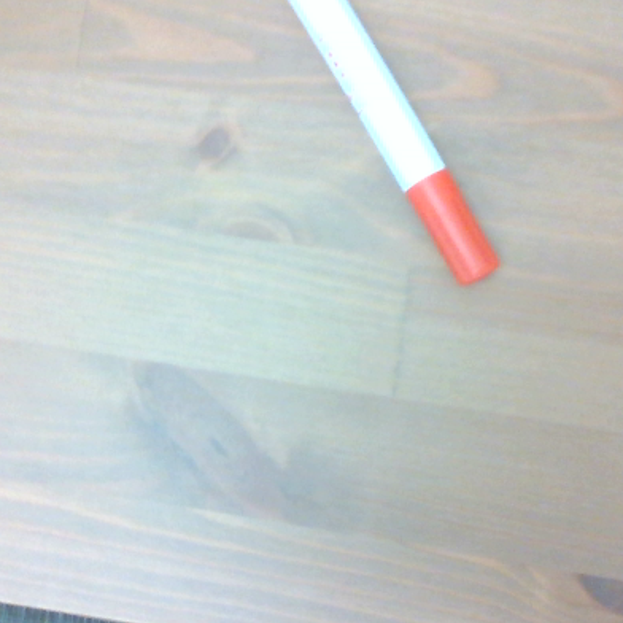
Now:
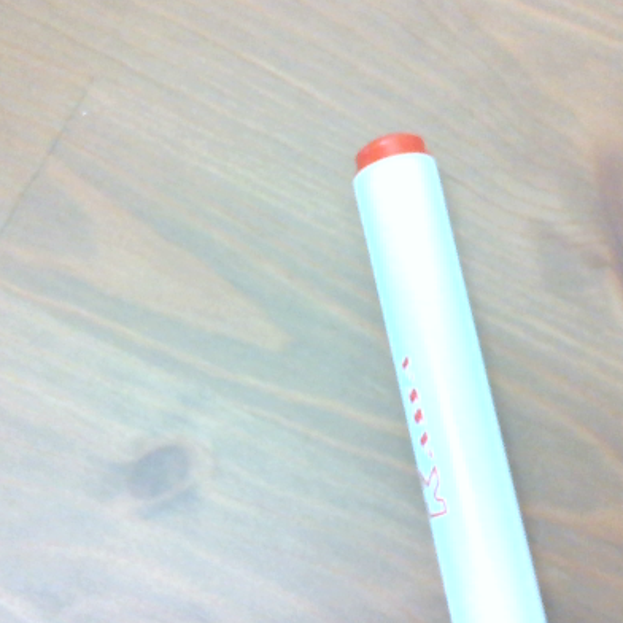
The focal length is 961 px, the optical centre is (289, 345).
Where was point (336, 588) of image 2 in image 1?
[326, 170]
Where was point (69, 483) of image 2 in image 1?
[171, 165]
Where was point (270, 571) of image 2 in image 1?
[290, 173]
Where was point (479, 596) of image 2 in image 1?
[395, 138]
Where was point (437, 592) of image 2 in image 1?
[377, 154]
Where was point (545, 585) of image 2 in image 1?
[431, 131]
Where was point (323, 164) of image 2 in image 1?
out of view
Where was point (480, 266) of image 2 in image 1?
out of view
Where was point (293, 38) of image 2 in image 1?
out of view
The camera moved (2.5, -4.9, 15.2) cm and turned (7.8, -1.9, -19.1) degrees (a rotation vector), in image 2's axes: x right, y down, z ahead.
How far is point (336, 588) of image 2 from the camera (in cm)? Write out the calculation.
Match in image 1: (326, 170)
Lens distortion: small
With the camera's turn undone = (326, 170) rotated by (-7.8, 1.9, 19.1) degrees = (390, 327)
Disparity in y = 327 − 588 = -261 px
Pixels from centre = 327 − 345 = -18 px
Depth = (focal length × move down − pixels from centre × move ahead) / disparity = (961 × (-4.9) − (-18) × 15.2) / (-261) = (-4708.9 − (-273.6)) / (-261) = -4435.3 / (-261) = 17.0 cm
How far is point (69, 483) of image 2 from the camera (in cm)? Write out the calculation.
Match in image 1: (171, 165)
Lens distortion: small
With the camera's turn undone = (171, 165) rotated by (-7.8, 1.9, 19.1) degrees = (247, 273)
Disparity in y = 273 − 483 = -210 px
Pixels from centre = 273 − 345 = -72 px
Depth = (focal length × move down − pixels from centre × move ahead) / disparity = (961 × (-4.9) − (-72) × 15.2) / (-210) = (-4708.9 − (-1094.4)) / (-210) = -3614.5 / (-210) = 17.2 cm
